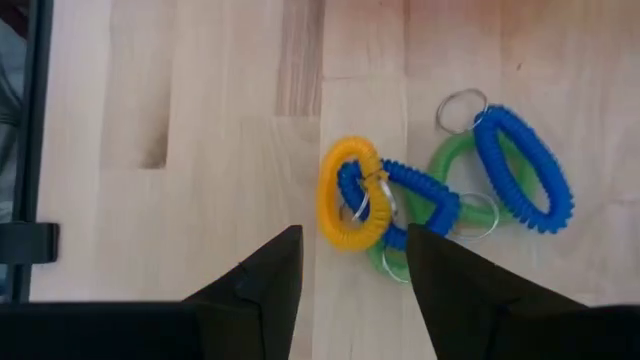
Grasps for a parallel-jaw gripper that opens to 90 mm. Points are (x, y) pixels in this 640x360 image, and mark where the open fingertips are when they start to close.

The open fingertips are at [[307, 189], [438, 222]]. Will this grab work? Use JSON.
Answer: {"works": false, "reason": "finger_hits_object"}

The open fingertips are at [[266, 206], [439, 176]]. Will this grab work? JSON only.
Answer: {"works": false, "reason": "finger_hits_object"}

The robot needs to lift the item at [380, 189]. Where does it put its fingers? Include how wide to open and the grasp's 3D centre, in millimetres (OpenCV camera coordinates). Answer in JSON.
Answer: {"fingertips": [[334, 268], [412, 144]], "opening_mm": 74, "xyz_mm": [25, 12, 163]}

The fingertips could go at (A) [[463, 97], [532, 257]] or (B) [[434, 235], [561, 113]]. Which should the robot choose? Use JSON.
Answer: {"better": "A", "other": "blocked"}

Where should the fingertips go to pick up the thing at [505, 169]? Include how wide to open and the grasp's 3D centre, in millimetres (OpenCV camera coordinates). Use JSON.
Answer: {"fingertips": [[481, 89], [565, 246]], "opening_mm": 83, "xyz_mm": [95, -9, 154]}

